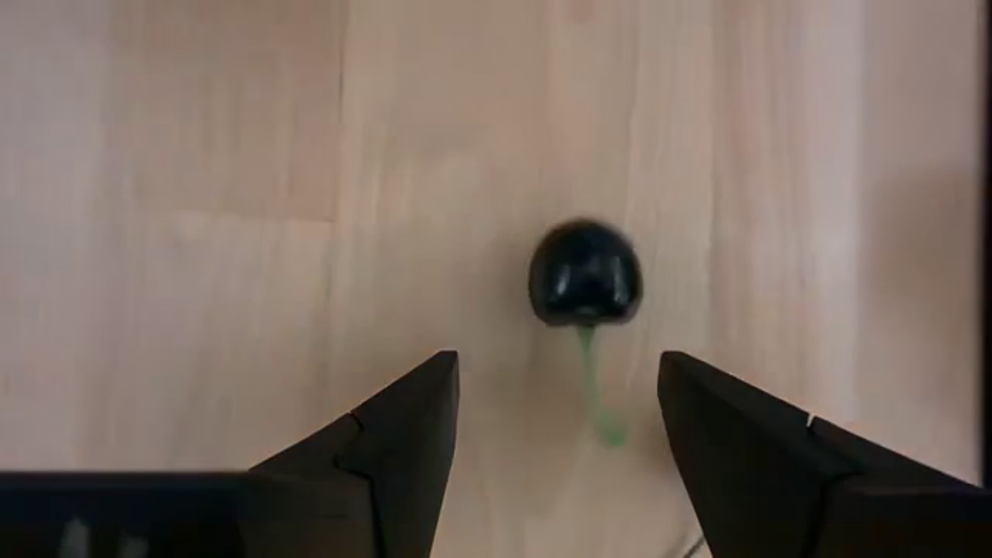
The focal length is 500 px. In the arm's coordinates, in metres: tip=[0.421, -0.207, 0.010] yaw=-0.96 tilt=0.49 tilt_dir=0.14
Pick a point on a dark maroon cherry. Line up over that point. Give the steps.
Dark maroon cherry: at (585, 275)
Where the gripper would land: (531, 367)
Gap right in the picture ≈ 0.007 m
Gap up in the picture ≈ 0.021 m
Picture right, in the arm's axes = (cos(yaw), sin(yaw)) = (cos(-0.96), sin(-0.96)) = (0.574, -0.819)
Picture up, in the arm's axes = (-sin(yaw), cos(yaw)) = (0.819, 0.574)
Move = gap right × picture right + gap up × picture up = 0.007 × (0.574, -0.819) + 0.021 × (0.819, 0.574) = (0.021, 0.006) m
Goal = tip + move = (0.421, -0.207) + (0.021, 0.006) = (0.442, -0.201) m
Length of the move = √(0.021² + 0.006²) = 0.022 m
Lined up already (within 0.02 m)? 0.022 ≥ 0.02, so no
